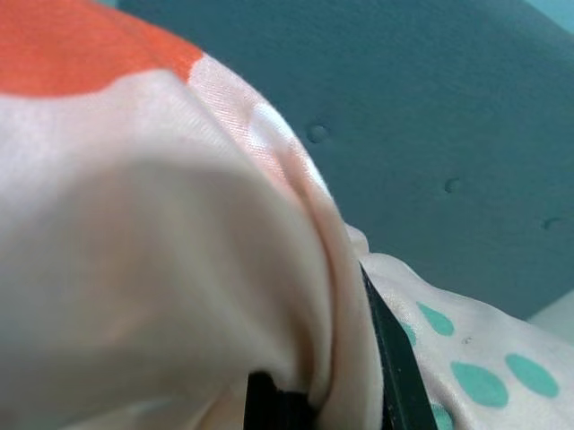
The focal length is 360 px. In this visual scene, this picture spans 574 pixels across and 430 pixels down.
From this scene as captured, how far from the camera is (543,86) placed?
403mm

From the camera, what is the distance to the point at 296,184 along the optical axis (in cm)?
6.8

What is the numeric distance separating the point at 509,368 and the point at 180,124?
108 mm

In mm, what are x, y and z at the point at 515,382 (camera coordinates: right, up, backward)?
(62, -47, -99)

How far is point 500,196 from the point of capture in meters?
0.494

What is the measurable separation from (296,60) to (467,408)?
1.123 feet

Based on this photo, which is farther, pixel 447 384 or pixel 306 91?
pixel 306 91

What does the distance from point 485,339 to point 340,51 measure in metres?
0.320

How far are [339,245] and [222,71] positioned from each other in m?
0.042

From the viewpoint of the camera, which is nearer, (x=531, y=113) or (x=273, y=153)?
(x=273, y=153)

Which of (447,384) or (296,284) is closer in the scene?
(296,284)

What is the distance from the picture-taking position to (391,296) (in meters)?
0.105

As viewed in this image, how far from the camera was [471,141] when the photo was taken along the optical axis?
1.434 feet

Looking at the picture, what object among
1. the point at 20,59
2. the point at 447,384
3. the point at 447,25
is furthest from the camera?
the point at 447,25

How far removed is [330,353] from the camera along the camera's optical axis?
0.209 ft

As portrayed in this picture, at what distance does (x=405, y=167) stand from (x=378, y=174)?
1.38 inches

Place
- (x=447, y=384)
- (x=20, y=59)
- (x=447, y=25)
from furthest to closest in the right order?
(x=447, y=25)
(x=447, y=384)
(x=20, y=59)

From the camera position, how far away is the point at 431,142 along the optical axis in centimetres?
43.3

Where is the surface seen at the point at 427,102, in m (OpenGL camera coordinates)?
(0.154, 0.119, -0.401)

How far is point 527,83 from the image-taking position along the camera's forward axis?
0.399 meters

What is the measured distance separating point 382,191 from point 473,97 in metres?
0.149

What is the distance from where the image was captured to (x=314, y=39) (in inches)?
13.92

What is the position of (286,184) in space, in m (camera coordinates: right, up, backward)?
(0.000, 0.005, -0.068)
